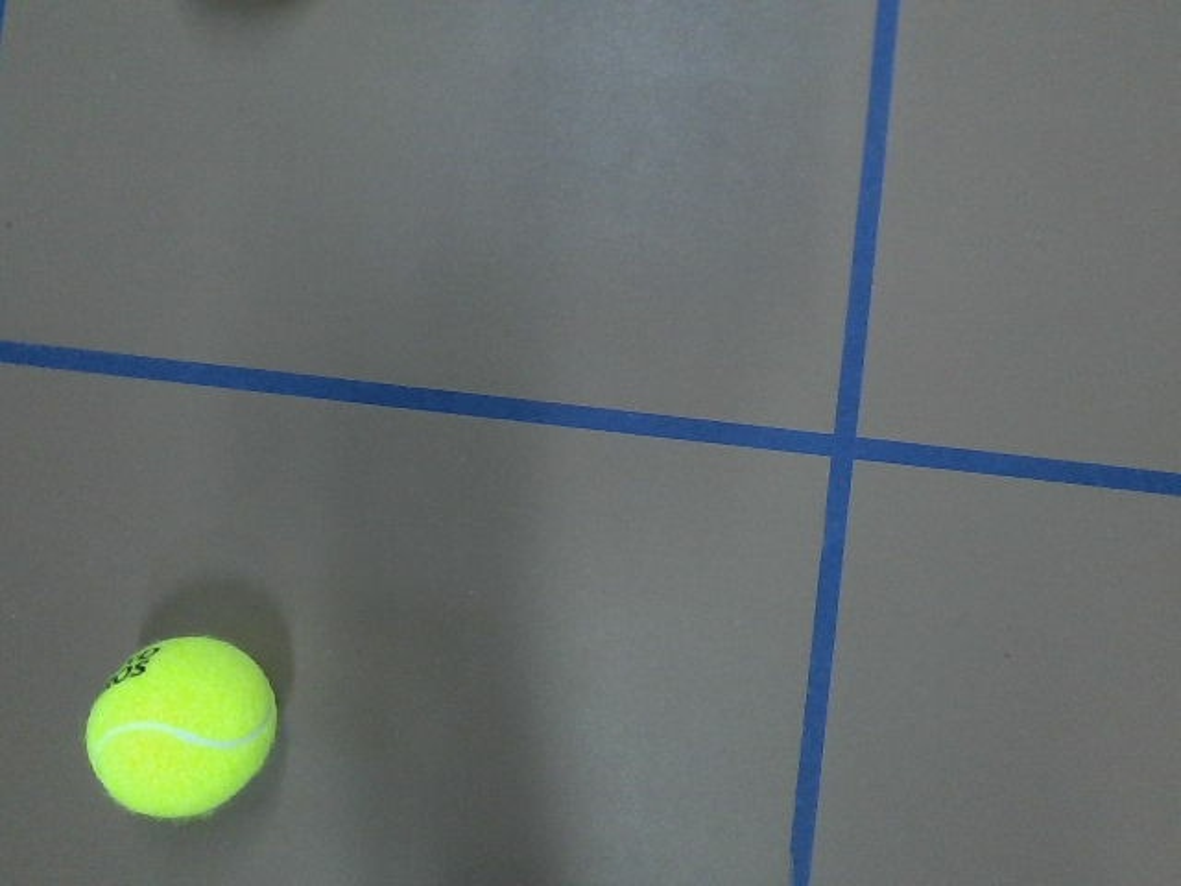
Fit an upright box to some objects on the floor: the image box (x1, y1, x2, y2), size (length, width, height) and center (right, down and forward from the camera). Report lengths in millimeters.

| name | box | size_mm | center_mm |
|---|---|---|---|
| yellow tennis ball | [85, 637, 277, 820] | [62, 59, 66] | [-155, 109, 345] |

